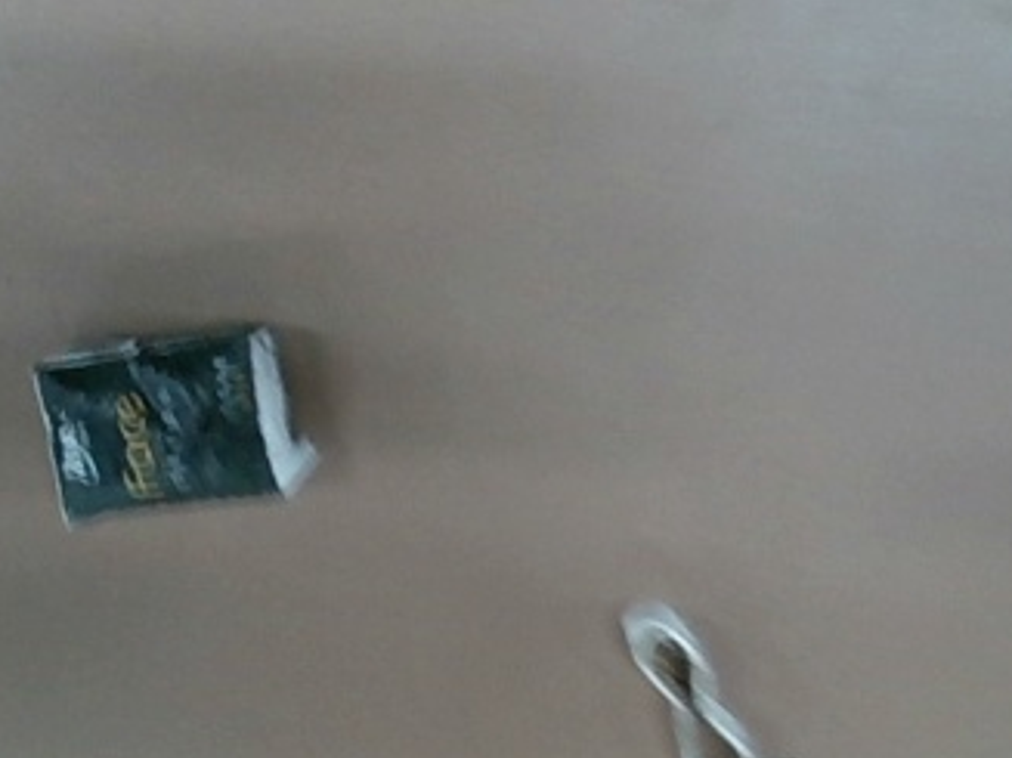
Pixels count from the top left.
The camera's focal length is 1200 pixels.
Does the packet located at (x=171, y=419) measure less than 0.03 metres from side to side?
no
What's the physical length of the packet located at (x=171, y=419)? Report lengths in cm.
8 centimetres
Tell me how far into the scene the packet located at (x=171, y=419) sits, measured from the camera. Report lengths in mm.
374 millimetres
